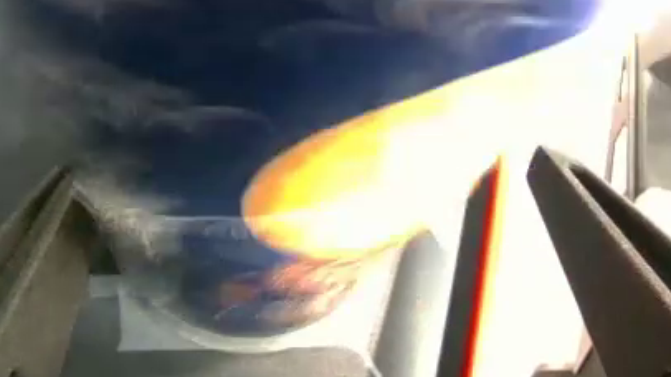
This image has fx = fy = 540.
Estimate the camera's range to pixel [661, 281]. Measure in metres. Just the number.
0.093
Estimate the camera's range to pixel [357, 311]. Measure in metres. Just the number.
0.149
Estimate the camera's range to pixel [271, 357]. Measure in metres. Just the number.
0.138
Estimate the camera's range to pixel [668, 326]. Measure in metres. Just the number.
0.085
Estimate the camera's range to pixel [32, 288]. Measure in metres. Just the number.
0.081
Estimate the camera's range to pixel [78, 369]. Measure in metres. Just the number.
0.125
